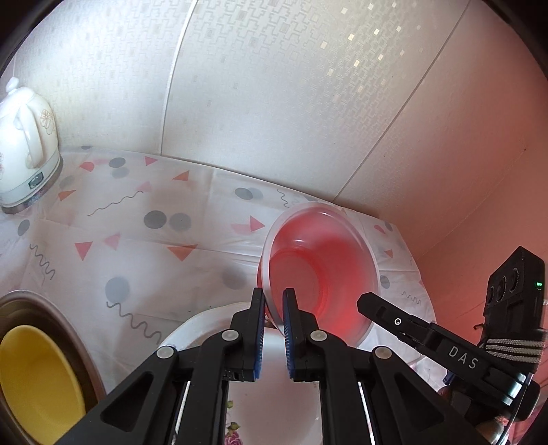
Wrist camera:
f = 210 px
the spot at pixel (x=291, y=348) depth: 7.6 cm.
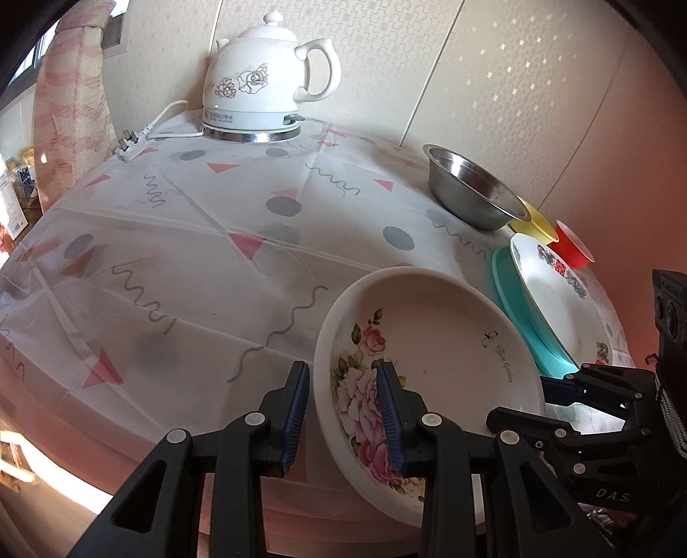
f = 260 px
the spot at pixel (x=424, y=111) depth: 37.5 cm.
